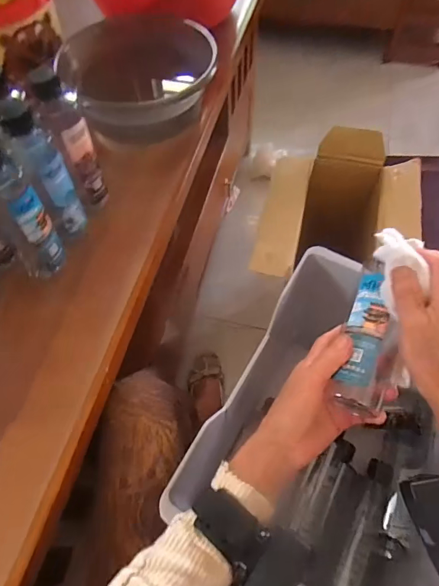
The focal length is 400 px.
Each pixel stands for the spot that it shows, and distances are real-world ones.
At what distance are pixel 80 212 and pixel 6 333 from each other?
0.555 ft

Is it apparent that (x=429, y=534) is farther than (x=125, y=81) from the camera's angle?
No

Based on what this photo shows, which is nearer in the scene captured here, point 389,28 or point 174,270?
point 174,270

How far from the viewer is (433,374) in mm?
325

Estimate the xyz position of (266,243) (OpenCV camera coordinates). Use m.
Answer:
(0.074, -0.077, 0.634)

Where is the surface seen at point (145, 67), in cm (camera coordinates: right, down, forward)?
(-12.6, -38.3, 68.9)

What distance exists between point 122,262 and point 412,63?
5.254ft

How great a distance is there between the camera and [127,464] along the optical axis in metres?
0.436

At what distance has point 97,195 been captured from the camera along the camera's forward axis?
529 millimetres

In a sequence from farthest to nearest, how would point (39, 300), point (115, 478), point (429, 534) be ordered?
1. point (39, 300)
2. point (115, 478)
3. point (429, 534)

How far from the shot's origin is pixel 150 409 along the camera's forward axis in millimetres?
463

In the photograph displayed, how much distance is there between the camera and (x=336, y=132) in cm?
69.8

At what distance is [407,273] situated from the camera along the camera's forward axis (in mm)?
348

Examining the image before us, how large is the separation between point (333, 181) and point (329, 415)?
484 millimetres

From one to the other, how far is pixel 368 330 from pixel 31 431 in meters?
0.351

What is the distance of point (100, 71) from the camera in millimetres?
663

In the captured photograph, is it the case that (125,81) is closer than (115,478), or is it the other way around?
(115,478)

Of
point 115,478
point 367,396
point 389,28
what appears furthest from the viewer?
point 389,28

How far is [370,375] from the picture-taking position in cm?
35.3

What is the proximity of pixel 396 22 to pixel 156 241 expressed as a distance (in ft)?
4.896

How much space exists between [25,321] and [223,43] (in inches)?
25.16

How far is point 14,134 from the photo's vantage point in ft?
1.327

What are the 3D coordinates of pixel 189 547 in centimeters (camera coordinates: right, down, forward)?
(-2.3, 19.2, 30.5)
